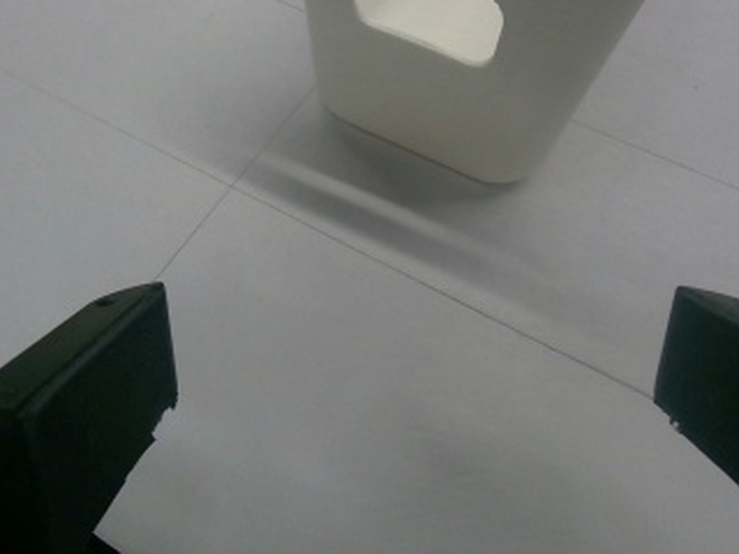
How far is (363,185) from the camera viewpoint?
0.600ft

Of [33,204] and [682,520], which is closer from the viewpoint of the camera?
[682,520]

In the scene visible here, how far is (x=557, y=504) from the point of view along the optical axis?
0.14 metres

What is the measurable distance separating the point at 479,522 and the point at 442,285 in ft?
0.23

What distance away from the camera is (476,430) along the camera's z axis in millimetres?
148

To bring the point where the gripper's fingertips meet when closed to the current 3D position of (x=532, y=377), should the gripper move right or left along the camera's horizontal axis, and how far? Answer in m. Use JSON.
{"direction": "right", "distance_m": 0.042}

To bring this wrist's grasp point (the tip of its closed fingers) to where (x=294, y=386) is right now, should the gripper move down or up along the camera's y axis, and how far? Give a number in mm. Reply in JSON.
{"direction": "down", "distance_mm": 27}

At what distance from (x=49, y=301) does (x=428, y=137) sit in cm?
13.6

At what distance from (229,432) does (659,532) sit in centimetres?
12.3

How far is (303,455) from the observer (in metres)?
0.14

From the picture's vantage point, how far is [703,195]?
0.19 metres

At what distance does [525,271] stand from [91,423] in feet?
0.46

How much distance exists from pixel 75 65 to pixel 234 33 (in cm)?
6.6

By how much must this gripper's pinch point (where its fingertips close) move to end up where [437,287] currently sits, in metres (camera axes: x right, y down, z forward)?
(0.014, -0.003, 0.054)

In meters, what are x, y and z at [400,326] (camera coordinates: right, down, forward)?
(0.010, 0.016, 0.160)

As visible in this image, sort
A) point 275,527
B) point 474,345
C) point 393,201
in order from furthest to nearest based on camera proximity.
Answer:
point 393,201 > point 474,345 > point 275,527

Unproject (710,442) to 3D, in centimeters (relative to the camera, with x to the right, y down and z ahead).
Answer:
(5.8, 2.8, 8.5)

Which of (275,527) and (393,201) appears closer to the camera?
(275,527)

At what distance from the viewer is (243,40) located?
0.697ft

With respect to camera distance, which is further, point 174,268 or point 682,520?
point 174,268

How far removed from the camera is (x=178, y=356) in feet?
0.51

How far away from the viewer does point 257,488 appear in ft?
0.46

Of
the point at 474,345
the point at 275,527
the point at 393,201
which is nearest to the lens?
the point at 275,527

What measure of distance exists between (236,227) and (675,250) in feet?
0.50

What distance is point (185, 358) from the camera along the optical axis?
6.06 inches

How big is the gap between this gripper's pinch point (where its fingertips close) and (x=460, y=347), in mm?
52

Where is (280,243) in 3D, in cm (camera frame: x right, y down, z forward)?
(-3.0, -1.1, 17.2)
